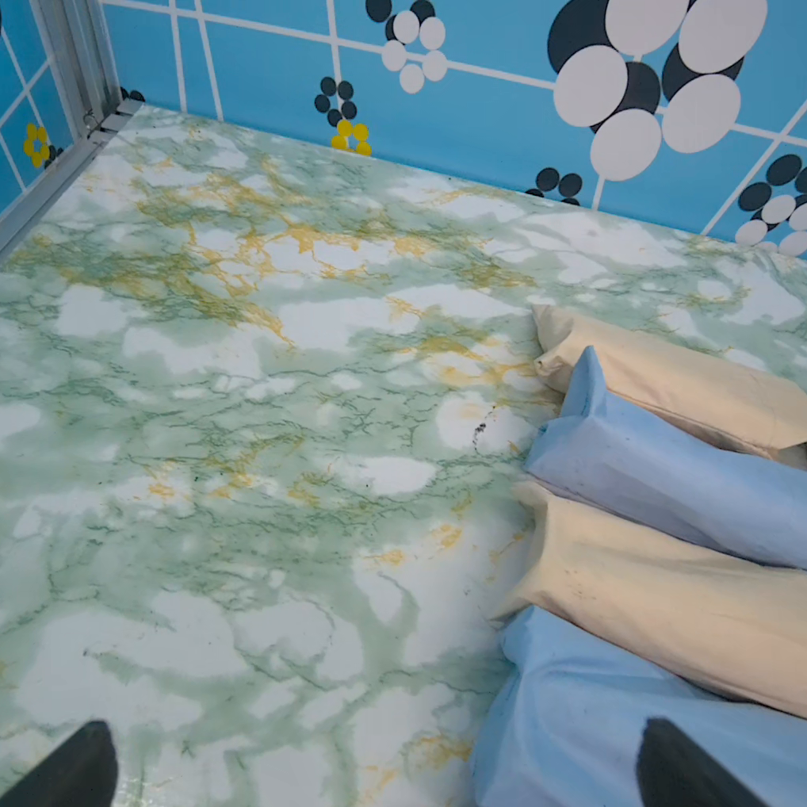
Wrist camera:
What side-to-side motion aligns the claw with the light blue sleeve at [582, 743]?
Probably 8.0 centimetres to the right.

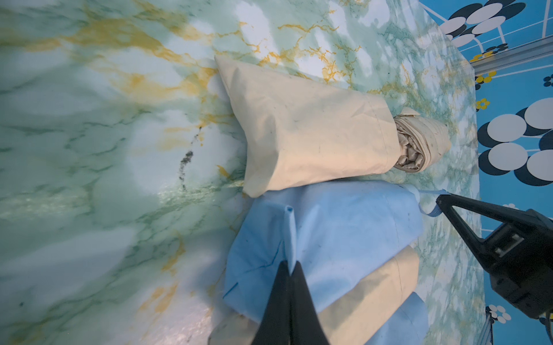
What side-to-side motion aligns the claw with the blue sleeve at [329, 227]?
Probably 2.6 centimetres to the right.

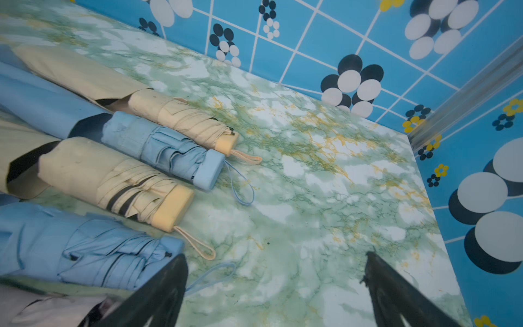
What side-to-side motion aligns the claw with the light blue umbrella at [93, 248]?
Probably 16.5 centimetres to the left.

